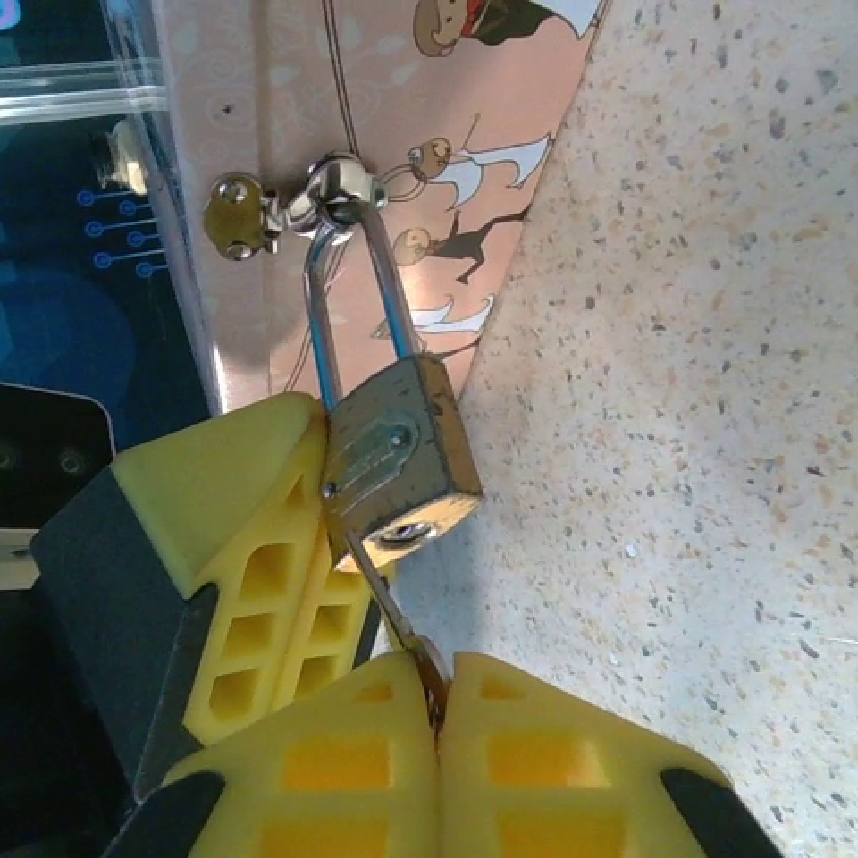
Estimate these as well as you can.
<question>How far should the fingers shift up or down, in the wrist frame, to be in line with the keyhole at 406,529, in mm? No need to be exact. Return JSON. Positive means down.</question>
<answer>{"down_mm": -9}</answer>
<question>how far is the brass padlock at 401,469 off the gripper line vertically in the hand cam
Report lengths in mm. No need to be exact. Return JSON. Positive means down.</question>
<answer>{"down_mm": -20}</answer>
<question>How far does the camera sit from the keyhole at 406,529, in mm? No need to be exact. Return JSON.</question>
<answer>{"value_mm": 112}</answer>
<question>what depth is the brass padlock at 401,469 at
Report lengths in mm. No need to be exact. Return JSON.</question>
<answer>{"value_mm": 108}</answer>
